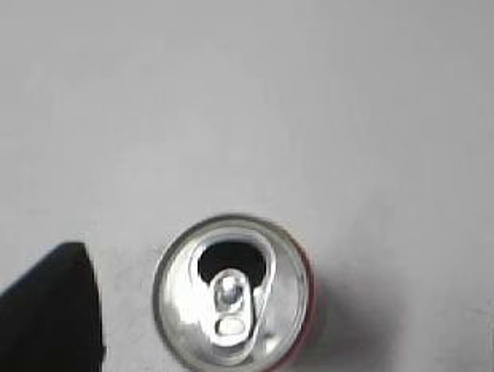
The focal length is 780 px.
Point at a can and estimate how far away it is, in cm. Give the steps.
Pixel: (233, 283)
Endpoints: (153, 297), (316, 297)
Size in pixels = 316 − 153 = 163 px
Real size ≈ 5.4 cm
Depth = focal length × real size ÷ size in pixels = 780 × 5.4 ÷ 163 = 25.8 cm
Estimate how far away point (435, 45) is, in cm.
42.4
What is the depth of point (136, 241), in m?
0.404
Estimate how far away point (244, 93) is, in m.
0.422
